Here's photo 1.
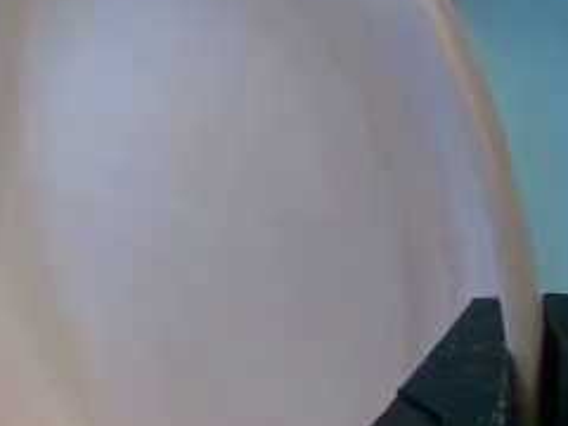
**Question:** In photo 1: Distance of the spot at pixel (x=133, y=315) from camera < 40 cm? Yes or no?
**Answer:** Yes

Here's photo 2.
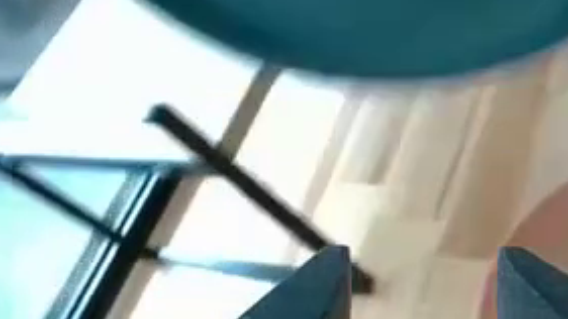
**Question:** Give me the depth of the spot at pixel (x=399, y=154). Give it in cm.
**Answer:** Approximately 42.8 cm

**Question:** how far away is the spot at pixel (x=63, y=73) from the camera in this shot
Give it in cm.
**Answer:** Approximately 40.3 cm

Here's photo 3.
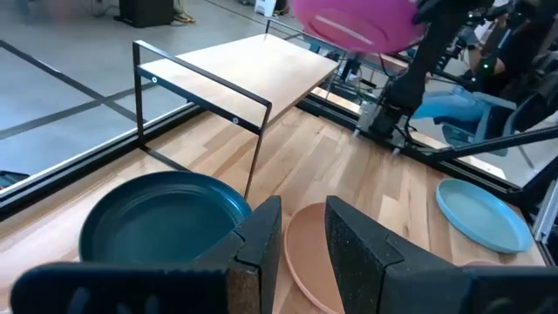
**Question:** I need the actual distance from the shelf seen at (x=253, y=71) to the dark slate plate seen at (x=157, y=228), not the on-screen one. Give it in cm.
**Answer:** Approximately 28.8 cm

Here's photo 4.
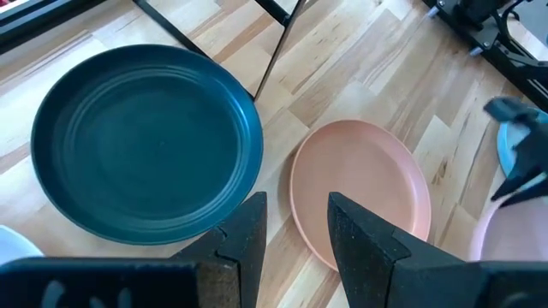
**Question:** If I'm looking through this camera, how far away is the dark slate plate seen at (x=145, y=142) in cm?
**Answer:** Approximately 27.4 cm

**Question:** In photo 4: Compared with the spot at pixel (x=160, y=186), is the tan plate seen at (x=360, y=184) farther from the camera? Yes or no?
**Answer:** Yes

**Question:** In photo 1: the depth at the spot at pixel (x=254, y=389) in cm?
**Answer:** Approximately 15.9 cm

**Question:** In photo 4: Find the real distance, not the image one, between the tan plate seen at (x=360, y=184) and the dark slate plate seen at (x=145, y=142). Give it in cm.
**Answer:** Approximately 25.2 cm

